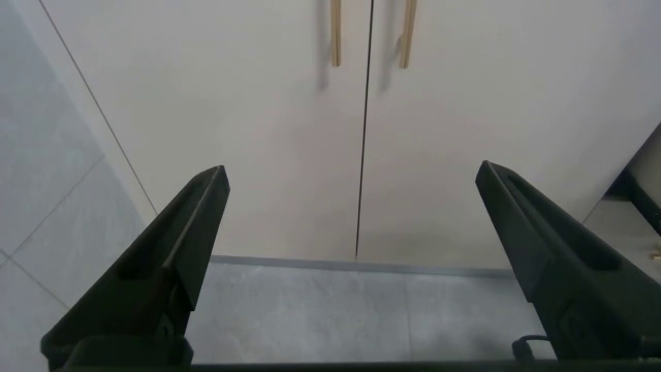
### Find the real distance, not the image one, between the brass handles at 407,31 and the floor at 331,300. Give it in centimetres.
58

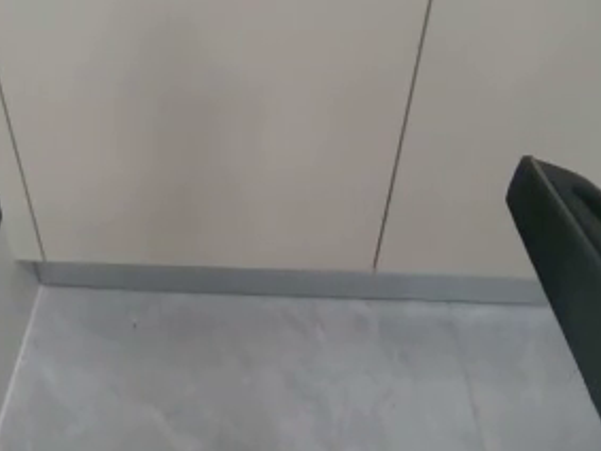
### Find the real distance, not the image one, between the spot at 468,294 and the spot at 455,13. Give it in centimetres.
44

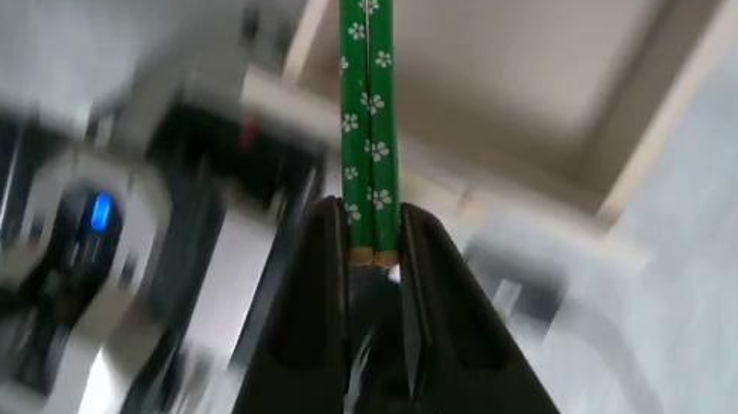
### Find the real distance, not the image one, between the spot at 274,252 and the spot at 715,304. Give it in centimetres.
96

